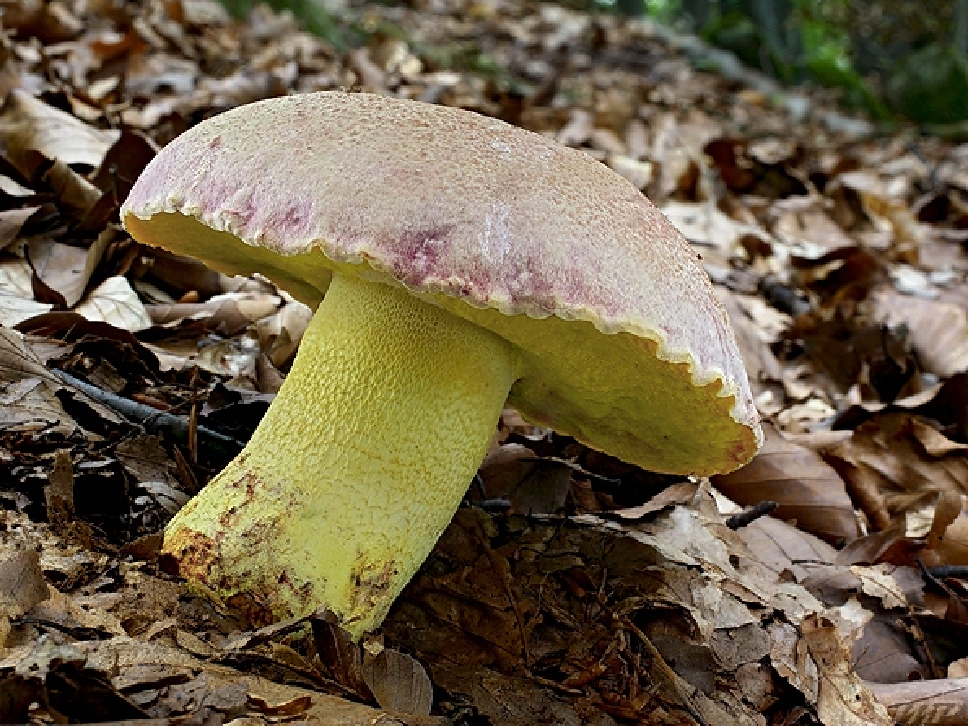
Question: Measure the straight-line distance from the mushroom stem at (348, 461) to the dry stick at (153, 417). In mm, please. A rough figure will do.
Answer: 57

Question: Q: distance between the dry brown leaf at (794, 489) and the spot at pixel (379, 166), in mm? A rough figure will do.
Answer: 176

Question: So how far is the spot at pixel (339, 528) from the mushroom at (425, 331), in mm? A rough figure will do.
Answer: 40

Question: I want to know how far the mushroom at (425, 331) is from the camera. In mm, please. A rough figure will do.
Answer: 251

